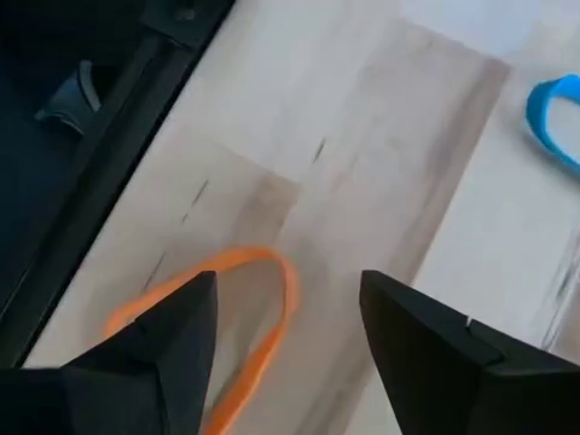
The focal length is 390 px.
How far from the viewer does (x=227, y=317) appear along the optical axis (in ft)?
0.388

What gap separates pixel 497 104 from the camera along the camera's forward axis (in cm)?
13.3

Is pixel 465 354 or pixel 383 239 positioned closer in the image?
pixel 465 354

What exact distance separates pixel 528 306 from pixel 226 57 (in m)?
0.124

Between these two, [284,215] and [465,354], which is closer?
[465,354]

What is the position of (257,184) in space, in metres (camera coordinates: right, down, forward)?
(-0.010, -0.011, 0.125)

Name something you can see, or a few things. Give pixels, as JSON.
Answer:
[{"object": "thin orange band", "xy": [226, 317]}]

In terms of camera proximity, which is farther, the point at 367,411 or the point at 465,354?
the point at 367,411

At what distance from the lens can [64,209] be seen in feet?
0.395

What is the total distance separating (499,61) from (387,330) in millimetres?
102

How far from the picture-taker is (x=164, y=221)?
122 mm

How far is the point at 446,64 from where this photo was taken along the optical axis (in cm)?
13.5

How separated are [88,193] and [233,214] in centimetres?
4.8

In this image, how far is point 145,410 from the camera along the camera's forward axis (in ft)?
0.171

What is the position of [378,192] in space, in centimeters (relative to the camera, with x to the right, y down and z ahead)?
(2.8, -0.8, 12.7)

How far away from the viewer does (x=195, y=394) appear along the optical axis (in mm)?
79

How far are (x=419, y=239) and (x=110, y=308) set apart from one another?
0.098 metres

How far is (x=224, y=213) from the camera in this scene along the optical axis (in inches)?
4.86
